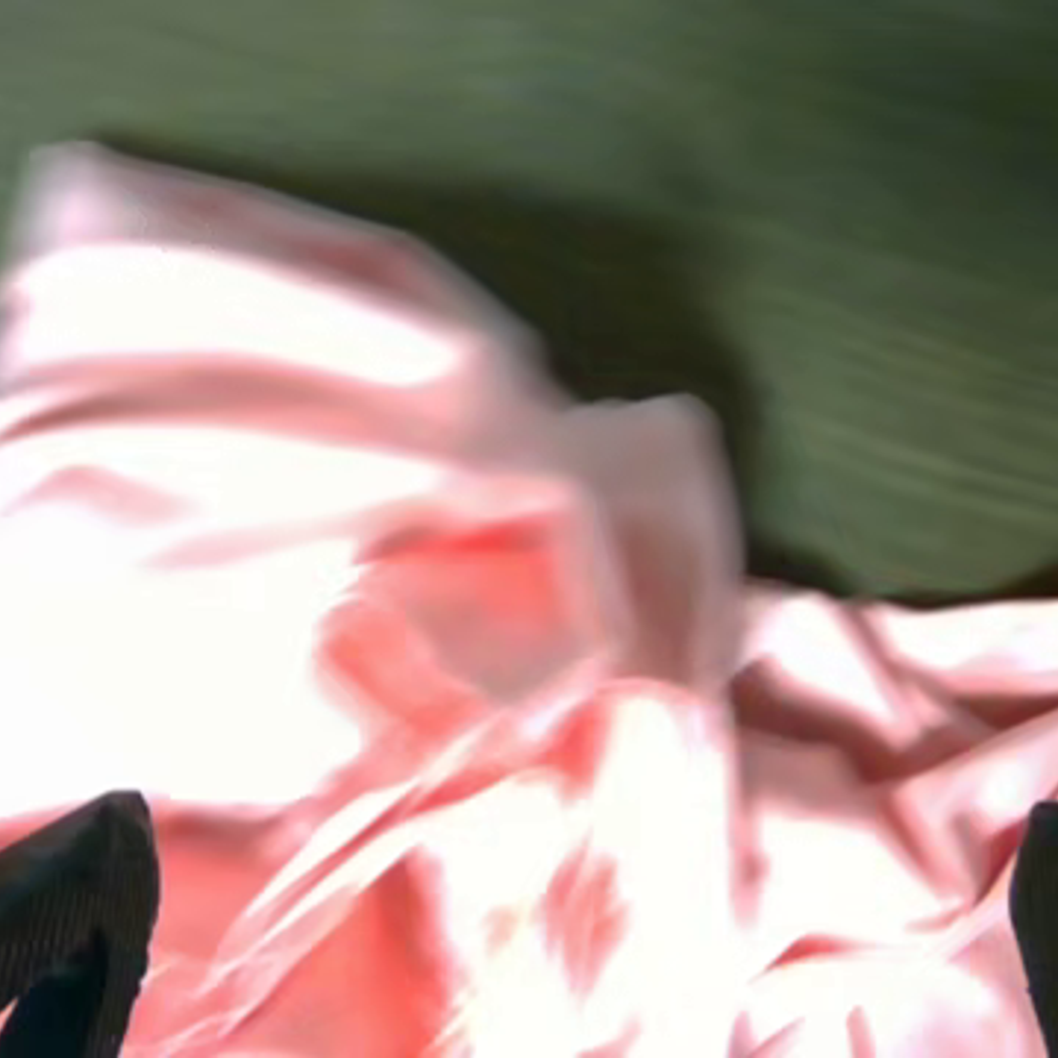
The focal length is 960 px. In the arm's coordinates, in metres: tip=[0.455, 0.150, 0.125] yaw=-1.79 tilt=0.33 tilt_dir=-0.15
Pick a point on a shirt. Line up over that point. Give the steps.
Shirt: at (533, 648)
Where the gripper would land: (596, 680)
Offset right in the image ≈ -0.011 m
Offset up in the image ≈ 0.005 m
Image right, in the arm's axes = (cos(yaw), sin(yaw)) = (cos(-1.79), sin(-1.79)) = (-0.217, -0.976)
Image up, in the arm's axes = (-sin(yaw), cos(yaw)) = (0.976, -0.217)
Move = offset right × image right + offset up × image up = -0.011 × (-0.217, -0.976) + 0.005 × (0.976, -0.217) = (0.007, 0.010) m
Target = tip + move = (0.455, 0.150) + (0.007, 0.010) = (0.462, 0.160) m
Distance to move = √(0.007² + 0.010²) = 0.012 m
Lined up to begin with (within 0.02 m)? 0.012 < 0.02, so yes
